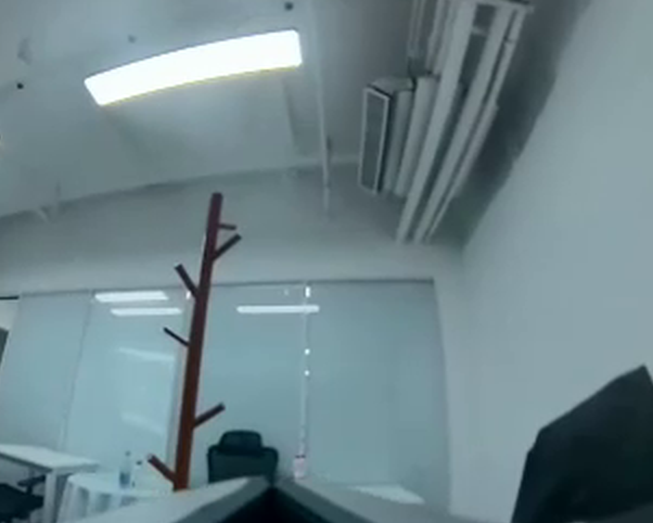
Q1. What's farther from the viewpoint: pixel 270,458 or pixel 142,411?
1) pixel 270,458 2) pixel 142,411
A1. 2

Q2. Please tell me the depth of pixel 534,270 as seen from the camera.
1) 1.88 metres 2) 4.02 metres
A2. 1

Q3. Estimate the distance that separates pixel 139,161 and pixel 534,270.
1) 3.32 metres 2) 6.07 metres
A3. 1

Q4. what depth is pixel 90,328 at
1) 6.44 metres 2) 2.64 metres 3) 4.12 metres
A4. 2

Q5. How far is pixel 139,161 from where the picture was taken?
1) 1.81 metres 2) 7.14 metres 3) 4.51 metres 4) 2.86 metres
A5. 4

Q6. Quick one: depth of pixel 94,163?
1) 1.37 metres 2) 0.68 metres 3) 2.77 metres
A6. 3

Q7. How far from the camera would you say pixel 48,285 is?
1) 2.91 metres 2) 5.74 metres 3) 11.32 metres
A7. 1

